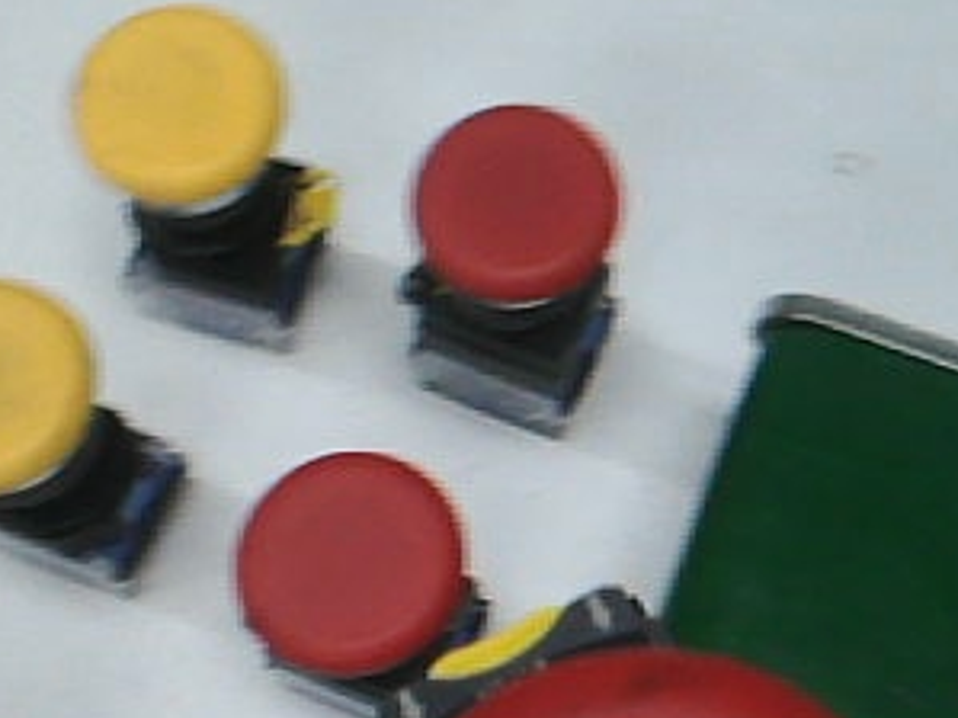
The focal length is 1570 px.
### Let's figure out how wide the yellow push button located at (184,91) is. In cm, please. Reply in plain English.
About 3.6cm.

